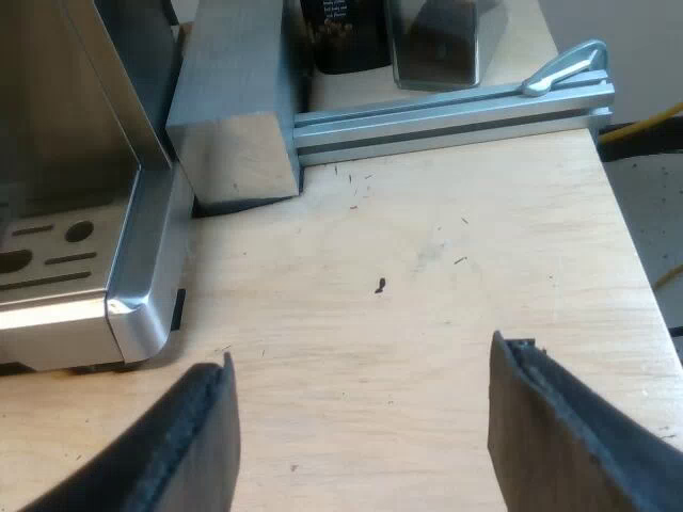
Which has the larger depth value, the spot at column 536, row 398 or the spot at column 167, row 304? The farther one is the spot at column 167, row 304.
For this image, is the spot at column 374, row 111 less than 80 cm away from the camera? Yes.
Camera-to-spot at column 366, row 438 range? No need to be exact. About 36 cm.
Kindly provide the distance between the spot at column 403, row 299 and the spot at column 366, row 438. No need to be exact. 10 cm or so.
